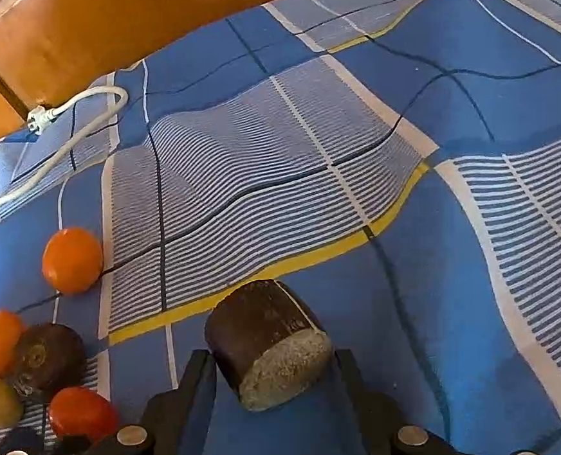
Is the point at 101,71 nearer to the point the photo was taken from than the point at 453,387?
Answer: No
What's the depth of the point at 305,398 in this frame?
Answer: 0.121 m
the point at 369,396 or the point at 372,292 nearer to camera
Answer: The point at 369,396
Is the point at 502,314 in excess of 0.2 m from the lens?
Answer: No
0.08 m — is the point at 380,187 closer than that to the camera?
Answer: No
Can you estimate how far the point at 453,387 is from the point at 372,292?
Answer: 0.045 m
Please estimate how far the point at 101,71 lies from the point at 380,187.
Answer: 0.363 m
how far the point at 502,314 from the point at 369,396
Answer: 0.060 m
